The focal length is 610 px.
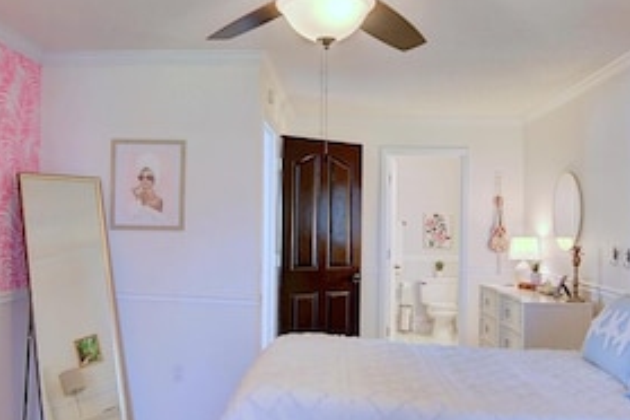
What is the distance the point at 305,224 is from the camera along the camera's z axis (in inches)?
179

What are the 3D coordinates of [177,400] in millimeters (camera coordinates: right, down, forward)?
(-854, 1195, 3773)

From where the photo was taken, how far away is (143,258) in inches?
150

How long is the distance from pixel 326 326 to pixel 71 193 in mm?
2088

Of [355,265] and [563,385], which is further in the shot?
[355,265]

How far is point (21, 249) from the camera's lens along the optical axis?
3.57 m

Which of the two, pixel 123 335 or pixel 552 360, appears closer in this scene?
pixel 552 360

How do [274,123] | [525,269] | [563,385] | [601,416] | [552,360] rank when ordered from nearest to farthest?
[601,416]
[563,385]
[552,360]
[274,123]
[525,269]

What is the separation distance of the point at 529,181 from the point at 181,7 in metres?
3.78

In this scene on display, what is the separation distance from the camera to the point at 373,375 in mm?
2032

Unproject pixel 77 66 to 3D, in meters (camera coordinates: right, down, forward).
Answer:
(-1.47, -0.89, 3.85)

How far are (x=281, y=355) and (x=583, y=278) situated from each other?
9.49 feet

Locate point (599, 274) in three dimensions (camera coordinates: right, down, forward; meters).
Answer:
(1.93, 0.44, 4.03)

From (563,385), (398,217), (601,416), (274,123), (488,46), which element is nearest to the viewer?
(601,416)

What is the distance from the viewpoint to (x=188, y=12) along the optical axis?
3073 millimetres

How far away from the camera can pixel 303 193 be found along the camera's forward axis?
456 cm

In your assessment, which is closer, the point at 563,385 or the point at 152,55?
the point at 563,385

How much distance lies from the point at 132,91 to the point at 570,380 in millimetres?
3005

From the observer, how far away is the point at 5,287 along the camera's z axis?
341 cm

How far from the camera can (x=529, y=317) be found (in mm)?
4089

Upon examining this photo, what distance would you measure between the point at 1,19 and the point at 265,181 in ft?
5.98

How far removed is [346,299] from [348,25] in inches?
126

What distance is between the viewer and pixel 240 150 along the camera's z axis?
3783 millimetres
